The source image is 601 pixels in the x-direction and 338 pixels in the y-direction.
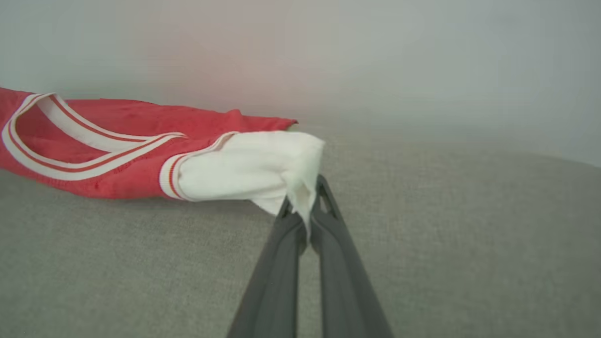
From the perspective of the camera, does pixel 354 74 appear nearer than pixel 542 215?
No

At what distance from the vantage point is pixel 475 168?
247mm

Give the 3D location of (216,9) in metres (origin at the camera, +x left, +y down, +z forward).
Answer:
(0.114, -0.214, 0.322)

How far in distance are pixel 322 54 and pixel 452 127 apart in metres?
0.25

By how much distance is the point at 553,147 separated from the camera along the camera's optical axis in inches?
15.19

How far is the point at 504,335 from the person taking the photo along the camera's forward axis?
5.89 inches

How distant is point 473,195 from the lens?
0.22 metres

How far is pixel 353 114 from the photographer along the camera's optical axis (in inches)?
16.36

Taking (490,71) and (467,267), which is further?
(490,71)

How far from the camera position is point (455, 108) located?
0.37 meters

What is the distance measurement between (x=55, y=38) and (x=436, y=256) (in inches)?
25.66

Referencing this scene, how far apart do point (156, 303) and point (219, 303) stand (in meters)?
0.04

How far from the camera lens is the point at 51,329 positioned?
6.34 inches

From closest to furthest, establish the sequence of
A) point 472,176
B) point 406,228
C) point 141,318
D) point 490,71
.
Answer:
point 141,318 → point 406,228 → point 472,176 → point 490,71

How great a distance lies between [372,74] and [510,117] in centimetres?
23.1

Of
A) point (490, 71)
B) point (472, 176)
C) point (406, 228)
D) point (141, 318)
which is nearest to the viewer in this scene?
point (141, 318)

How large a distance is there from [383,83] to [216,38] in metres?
0.26

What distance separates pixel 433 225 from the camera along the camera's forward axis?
20.3 centimetres

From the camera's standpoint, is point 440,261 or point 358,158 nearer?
point 440,261

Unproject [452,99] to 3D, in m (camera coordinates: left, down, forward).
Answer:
(-0.231, -0.105, 0.359)

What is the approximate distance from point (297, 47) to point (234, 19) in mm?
93

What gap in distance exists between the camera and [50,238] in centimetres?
20.4

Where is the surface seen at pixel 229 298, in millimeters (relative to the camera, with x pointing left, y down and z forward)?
(50, 92, 171)
